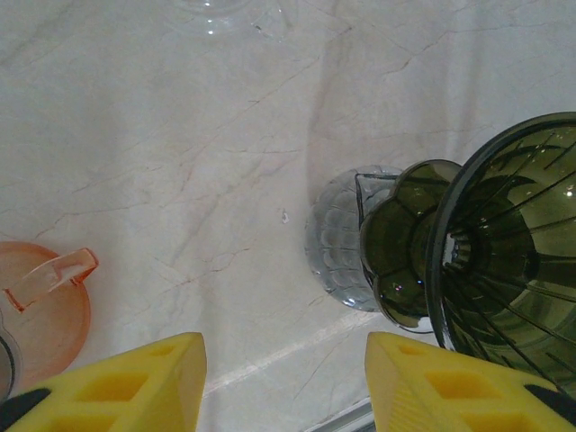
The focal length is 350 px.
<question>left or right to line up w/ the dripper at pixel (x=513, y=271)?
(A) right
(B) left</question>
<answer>(A)</answer>
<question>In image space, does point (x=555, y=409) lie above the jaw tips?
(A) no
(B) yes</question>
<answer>(A)</answer>
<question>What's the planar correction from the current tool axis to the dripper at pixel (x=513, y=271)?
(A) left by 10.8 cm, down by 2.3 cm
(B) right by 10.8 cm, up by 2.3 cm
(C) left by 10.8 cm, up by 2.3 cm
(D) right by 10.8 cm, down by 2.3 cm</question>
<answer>(D)</answer>
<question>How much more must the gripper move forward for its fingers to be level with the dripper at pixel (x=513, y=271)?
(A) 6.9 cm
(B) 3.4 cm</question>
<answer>(A)</answer>
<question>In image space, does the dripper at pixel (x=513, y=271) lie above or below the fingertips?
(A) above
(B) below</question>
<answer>(A)</answer>
